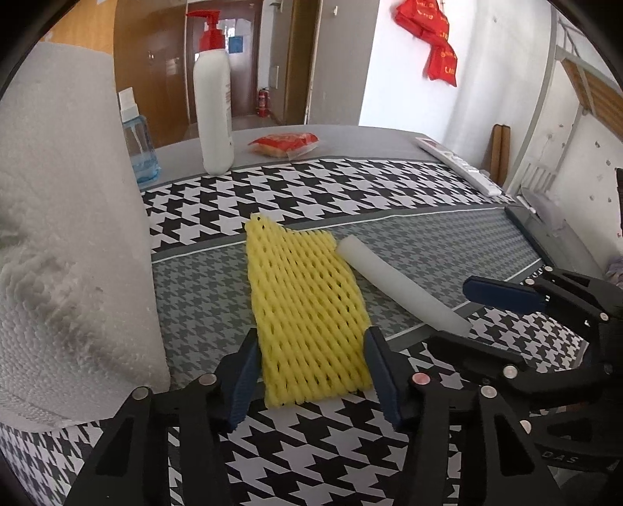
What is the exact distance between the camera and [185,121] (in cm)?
236.6

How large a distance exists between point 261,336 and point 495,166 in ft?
7.87

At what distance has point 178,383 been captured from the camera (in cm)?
10.5

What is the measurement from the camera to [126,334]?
7.2 centimetres

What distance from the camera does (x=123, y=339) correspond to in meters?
0.07

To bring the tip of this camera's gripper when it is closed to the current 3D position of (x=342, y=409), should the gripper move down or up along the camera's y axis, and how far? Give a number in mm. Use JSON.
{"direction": "down", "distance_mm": 36}

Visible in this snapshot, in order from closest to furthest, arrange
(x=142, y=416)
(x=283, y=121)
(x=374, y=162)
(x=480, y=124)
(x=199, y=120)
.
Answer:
(x=142, y=416), (x=199, y=120), (x=374, y=162), (x=480, y=124), (x=283, y=121)

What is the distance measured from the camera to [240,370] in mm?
81

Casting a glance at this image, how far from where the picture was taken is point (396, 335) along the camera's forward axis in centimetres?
13.7

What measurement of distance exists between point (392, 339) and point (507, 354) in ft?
0.23

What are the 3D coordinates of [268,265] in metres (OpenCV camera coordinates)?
(-0.024, -0.003, 0.129)

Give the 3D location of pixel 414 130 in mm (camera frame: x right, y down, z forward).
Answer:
(644, -889, 1236)

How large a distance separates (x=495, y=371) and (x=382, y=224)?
157 millimetres

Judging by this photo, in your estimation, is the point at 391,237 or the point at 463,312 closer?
the point at 463,312

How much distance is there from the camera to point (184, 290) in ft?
0.47

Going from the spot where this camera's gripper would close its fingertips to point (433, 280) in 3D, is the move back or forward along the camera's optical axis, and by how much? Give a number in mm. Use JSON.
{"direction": "forward", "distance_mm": 38}

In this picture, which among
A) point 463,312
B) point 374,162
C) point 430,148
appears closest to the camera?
point 463,312

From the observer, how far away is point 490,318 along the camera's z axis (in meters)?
0.15

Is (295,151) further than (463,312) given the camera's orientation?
Yes

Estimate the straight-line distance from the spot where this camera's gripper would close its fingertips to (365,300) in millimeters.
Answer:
43

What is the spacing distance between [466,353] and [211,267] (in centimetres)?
16.5

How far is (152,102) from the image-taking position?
113.1 cm

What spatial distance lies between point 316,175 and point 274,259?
6.21 inches

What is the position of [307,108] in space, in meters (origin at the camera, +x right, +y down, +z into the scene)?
(-0.050, -1.365, 1.680)

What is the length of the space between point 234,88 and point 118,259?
372.7cm

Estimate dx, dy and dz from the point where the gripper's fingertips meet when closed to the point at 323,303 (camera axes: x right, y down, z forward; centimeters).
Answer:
(0.6, -1.7, 0.0)

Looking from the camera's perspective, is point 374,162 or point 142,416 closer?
point 142,416
